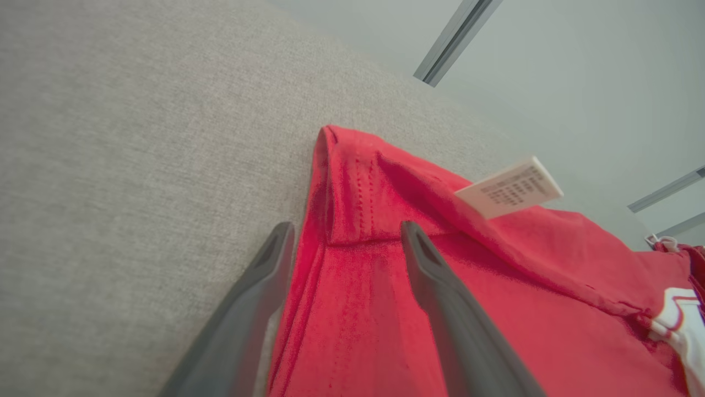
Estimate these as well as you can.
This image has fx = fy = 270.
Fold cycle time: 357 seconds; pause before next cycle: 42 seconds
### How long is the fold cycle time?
The fold cycle time is 357 seconds.

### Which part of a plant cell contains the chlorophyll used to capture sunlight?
Chlorophyll is contained in the chloroplasts.

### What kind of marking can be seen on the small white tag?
The tag has small lines of dark printed text on it.

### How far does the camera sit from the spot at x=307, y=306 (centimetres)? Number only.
9.9

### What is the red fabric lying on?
The red fabric is lying on a grey, textured surface.

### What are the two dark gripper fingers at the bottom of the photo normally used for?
They are normally used for grasping and holding objects.

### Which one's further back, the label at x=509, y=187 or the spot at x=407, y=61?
spot at x=407, y=61

